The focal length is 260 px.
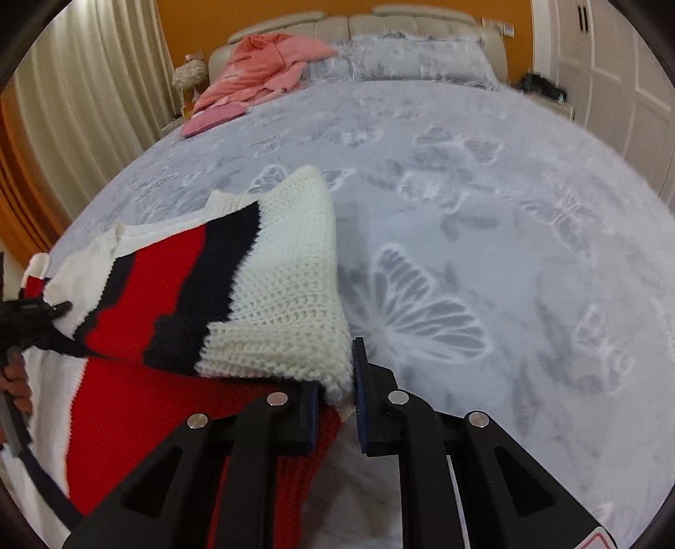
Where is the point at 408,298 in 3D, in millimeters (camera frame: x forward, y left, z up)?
(162, -44, -9)

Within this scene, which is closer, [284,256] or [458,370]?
[458,370]

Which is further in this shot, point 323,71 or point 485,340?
point 323,71

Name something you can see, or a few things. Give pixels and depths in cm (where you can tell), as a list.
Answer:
- bed (485,232): 19.2 cm
- grey pillow (414,59)
- sweater (274,296): 13.1 cm

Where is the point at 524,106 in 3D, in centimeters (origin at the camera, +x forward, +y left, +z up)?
(57.9, -65.1, 62.7)

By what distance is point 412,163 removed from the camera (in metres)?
0.283

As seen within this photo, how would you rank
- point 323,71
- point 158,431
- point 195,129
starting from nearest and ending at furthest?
1. point 158,431
2. point 195,129
3. point 323,71

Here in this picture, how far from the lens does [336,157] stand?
31.6cm

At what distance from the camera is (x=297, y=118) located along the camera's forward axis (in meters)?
0.506

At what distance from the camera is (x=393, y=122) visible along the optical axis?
405mm

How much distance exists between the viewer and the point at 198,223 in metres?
0.243

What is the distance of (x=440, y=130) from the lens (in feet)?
1.190

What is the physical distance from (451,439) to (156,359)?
15.5 centimetres

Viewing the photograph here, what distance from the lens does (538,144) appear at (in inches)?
13.03

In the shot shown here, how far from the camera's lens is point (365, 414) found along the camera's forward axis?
0.237 feet

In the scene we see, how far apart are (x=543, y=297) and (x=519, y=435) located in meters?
0.099

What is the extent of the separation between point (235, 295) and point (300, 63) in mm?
1220

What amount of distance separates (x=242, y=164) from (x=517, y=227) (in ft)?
1.231
